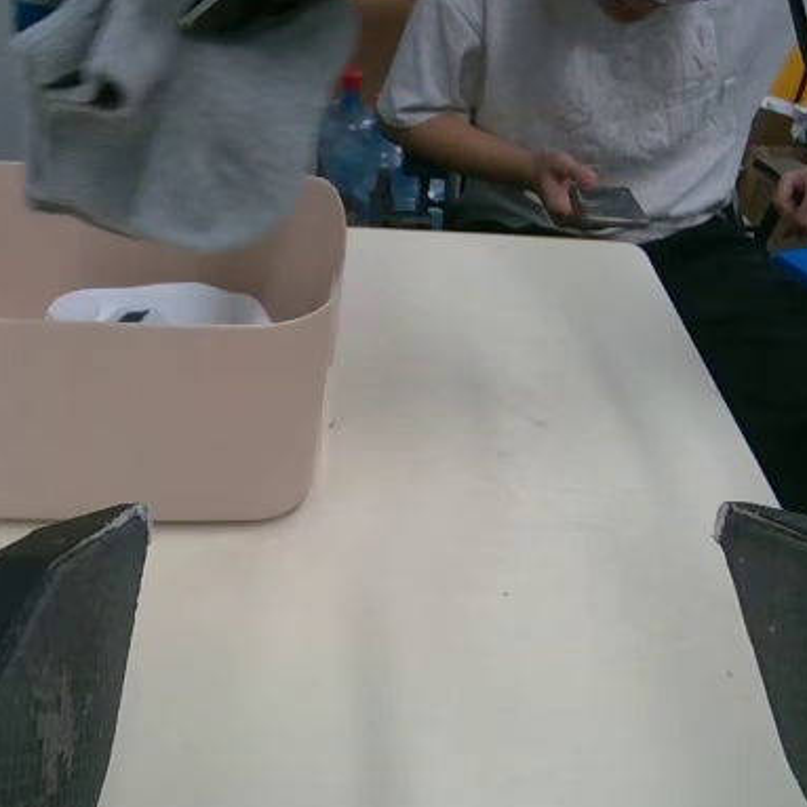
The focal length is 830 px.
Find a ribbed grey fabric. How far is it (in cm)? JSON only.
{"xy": [167, 135], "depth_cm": 24.7}
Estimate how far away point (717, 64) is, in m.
0.93
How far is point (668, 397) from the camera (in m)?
0.46
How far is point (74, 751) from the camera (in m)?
0.07
